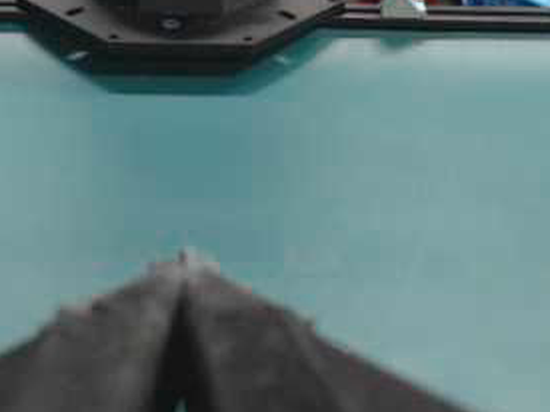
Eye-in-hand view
In this photo, of the spot at pixel (373, 37) and the spot at pixel (443, 165), the more distant one is the spot at pixel (373, 37).
From the lens, the spot at pixel (189, 195) is about 67.7cm away.
The vector from the spot at pixel (189, 195) to the spot at pixel (443, 165) has a length of 14.9cm.
As the crow flies, the spot at pixel (343, 117) to the spot at pixel (325, 195) is 9.4cm.
In camera coordinates, the spot at pixel (343, 117) has a depth of 76.8cm.
The spot at pixel (295, 199) has a depth from the camera of 68.1cm.
The spot at pixel (315, 133) lies at roughly 74.7cm from the camera.
